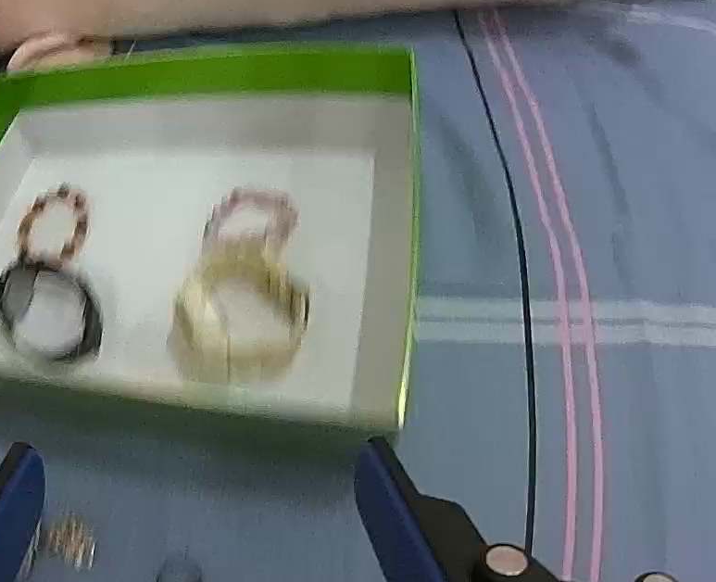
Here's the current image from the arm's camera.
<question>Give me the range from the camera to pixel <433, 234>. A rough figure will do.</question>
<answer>0.32 metres</answer>
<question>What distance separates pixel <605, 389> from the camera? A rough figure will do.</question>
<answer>0.27 metres</answer>
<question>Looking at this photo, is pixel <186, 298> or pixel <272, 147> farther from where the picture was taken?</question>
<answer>pixel <272, 147></answer>
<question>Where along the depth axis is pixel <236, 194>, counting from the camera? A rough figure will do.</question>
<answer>0.33 metres</answer>
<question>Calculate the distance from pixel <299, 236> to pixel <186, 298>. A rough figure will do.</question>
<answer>0.09 metres</answer>
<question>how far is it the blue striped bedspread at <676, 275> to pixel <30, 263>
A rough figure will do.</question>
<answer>0.38 metres</answer>
